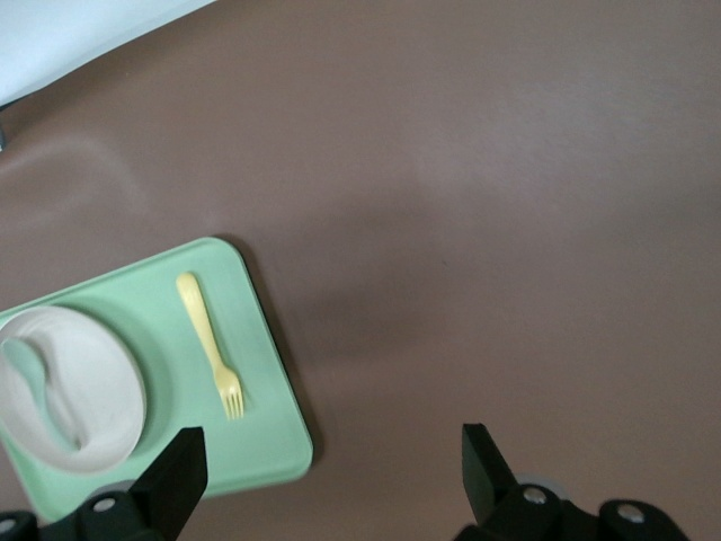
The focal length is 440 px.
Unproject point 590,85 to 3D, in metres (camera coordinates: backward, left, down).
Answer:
(-0.343, -0.181, -0.149)

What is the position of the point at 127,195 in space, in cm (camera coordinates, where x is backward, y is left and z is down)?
(-44.3, 24.1, -7.8)

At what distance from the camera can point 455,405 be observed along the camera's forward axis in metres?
0.414

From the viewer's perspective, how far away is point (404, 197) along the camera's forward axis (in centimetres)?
38.8

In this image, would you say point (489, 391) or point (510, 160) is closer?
point (510, 160)

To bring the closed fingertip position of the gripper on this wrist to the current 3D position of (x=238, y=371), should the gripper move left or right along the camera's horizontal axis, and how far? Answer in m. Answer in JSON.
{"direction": "left", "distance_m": 0.119}

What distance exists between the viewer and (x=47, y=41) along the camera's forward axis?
15.78 inches

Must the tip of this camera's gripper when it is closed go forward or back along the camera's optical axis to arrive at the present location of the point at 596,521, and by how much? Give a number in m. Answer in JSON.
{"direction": "back", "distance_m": 0.065}

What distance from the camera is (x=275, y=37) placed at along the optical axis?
38.6cm

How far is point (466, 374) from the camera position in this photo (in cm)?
40.7

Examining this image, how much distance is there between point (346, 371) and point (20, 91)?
430 mm

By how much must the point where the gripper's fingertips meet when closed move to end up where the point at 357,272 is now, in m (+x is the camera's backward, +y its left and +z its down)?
(-0.246, -0.005, -0.060)

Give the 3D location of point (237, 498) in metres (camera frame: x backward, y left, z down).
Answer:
(-0.485, 0.141, 0.254)

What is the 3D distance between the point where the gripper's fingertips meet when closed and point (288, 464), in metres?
0.338

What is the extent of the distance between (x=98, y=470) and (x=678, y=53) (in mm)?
684

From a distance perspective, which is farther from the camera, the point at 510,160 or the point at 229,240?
the point at 229,240

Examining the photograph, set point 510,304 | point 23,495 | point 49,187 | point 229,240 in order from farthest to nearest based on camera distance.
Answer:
point 23,495 > point 49,187 > point 229,240 > point 510,304

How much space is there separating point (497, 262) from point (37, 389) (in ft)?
1.663

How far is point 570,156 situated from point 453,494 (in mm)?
335

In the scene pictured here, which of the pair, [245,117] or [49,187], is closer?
[245,117]

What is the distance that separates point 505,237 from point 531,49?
0.500ft

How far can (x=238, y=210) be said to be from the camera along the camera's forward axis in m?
0.422

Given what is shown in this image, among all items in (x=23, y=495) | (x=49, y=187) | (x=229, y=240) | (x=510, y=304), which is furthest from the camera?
(x=23, y=495)

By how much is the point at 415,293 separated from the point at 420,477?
0.189m

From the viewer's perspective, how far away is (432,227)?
1.273 feet

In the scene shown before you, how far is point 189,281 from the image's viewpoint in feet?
1.447

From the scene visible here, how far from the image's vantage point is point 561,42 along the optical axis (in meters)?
0.342
